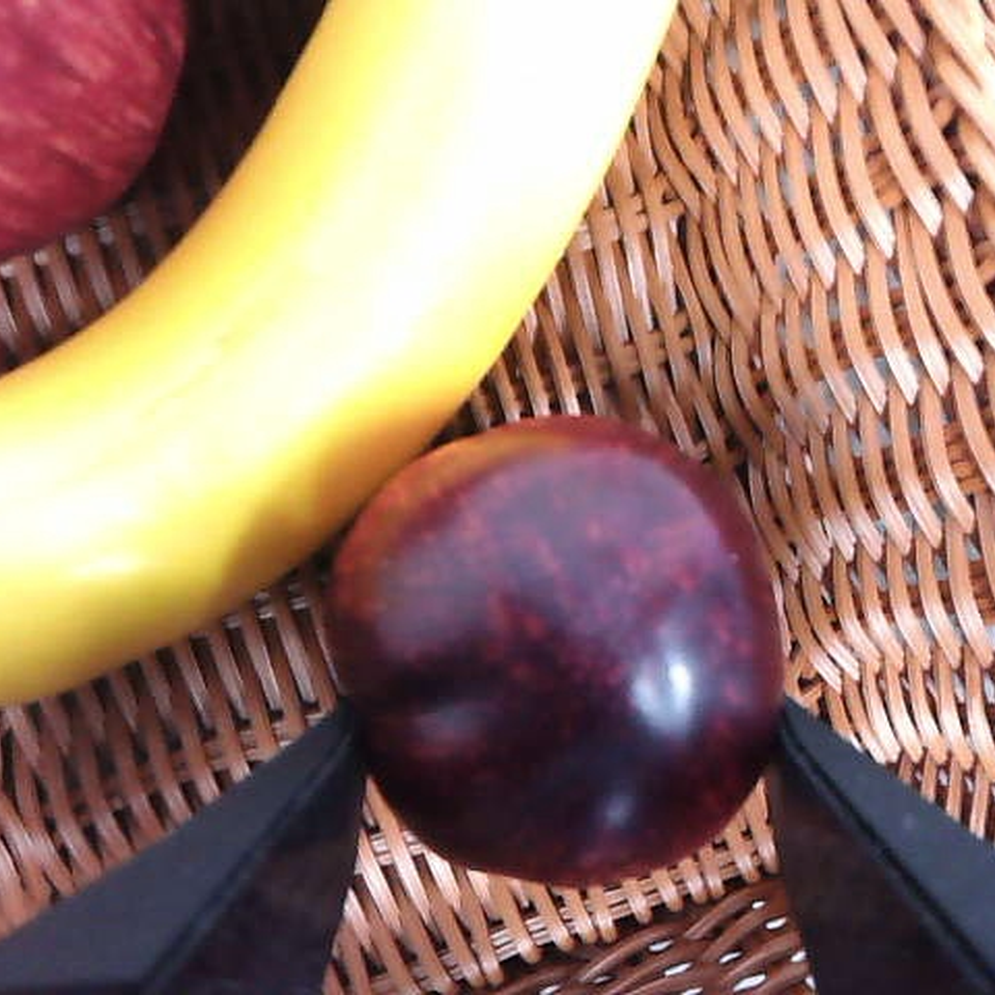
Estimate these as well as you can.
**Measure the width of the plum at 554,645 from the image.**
2.0 inches

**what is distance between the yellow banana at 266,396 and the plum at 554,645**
1.9 inches

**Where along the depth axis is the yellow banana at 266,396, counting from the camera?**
4.5 inches

